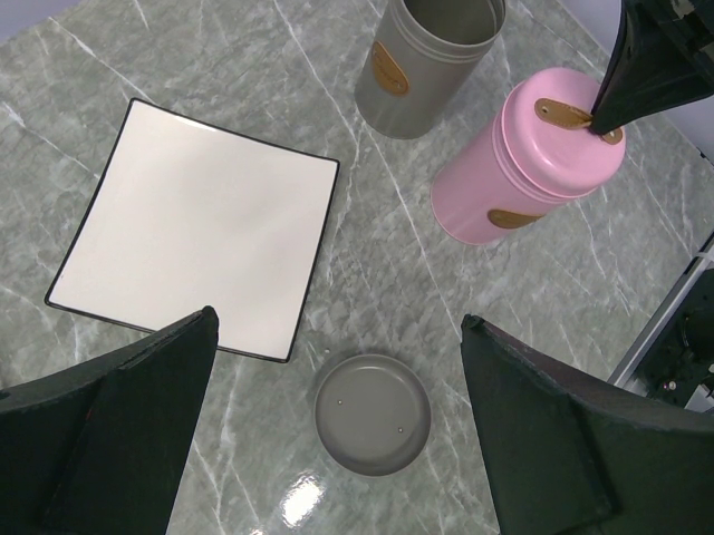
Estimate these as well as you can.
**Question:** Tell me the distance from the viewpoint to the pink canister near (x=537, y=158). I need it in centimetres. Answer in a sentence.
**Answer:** The pink canister near (x=537, y=158) appears at a camera distance of 35 centimetres.

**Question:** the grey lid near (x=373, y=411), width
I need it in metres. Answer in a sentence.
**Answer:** To grasp the grey lid near (x=373, y=411), the gripper must open about 0.11 metres.

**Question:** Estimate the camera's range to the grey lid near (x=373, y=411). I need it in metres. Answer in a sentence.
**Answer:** The distance from the camera to the grey lid near (x=373, y=411) is 0.43 metres.

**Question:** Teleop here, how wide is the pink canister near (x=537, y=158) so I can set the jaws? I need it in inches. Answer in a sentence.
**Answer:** The pink canister near (x=537, y=158) is roughly 4 inches across.

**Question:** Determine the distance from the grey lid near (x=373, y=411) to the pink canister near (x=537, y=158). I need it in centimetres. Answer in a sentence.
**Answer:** The grey lid near (x=373, y=411) and the pink canister near (x=537, y=158) sit about 27 centimetres from each other.

